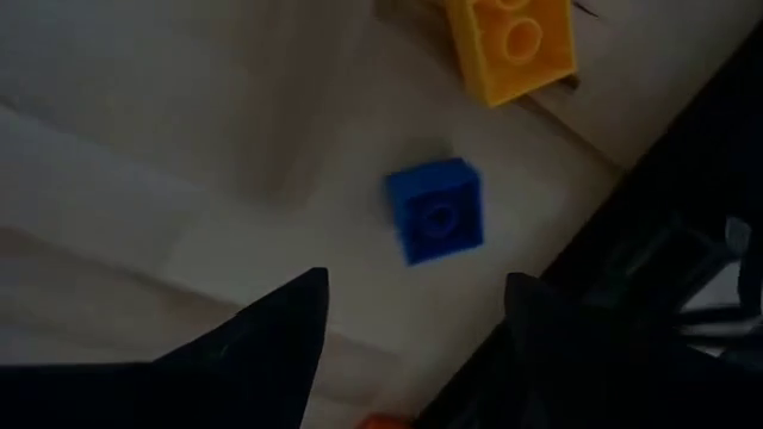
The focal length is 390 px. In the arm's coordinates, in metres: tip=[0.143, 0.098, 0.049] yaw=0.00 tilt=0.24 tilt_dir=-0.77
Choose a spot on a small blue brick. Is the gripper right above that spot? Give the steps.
Small blue brick: pixel (435, 194)
Going straight down, the gripper lands at: (394, 210)
Offset right in the image: about 0.015 m
Offset up in the image: about 0.006 m
Image right, in the arm's axes = (cos(yaw), sin(yaw)) = (cos(0.00), sin(0.00)) = (1.000, 0.000)
Image up, in the arm's axes = (-sin(yaw), cos(yaw)) = (0.000, 1.000)
Move = offset right * image right + offset up * image up = 0.015 * (1.000, 0.000) + 0.006 * (0.000, 1.000) = (0.015, 0.006) m
Goal = tip + move = (0.143, 0.098) + (0.015, 0.006) = (0.158, 0.104) m
Distance to move = sqrt(0.015^2 + 0.006^2) = 0.016 m
Lined up (within 0.02 m)? 0.016 < 0.02, so yes
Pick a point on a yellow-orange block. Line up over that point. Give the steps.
Yellow-orange block: pixel (513, 33)
Going straight down, the gripper lands at: (394, 210)
Offset right in the image: about 0.038 m
Offset up in the image: about 0.060 m
Image right, in the arm's axes = (cos(yaw), sin(yaw)) = (cos(0.00), sin(0.00)) = (1.000, 0.000)
Image up, in the arm's axes = (-sin(yaw), cos(yaw)) = (0.000, 1.000)
Move = offset right * image right + offset up * image up = 0.038 * (1.000, 0.000) + 0.060 * (0.000, 1.000) = (0.038, 0.060) m
Goal = tip + move = (0.143, 0.098) + (0.038, 0.060) = (0.181, 0.158) m
Distance to move = sqrt(0.038^2 + 0.060^2) = 0.071 m
Lined up already (within 0.02 m)? 0.071 >= 0.02, so no
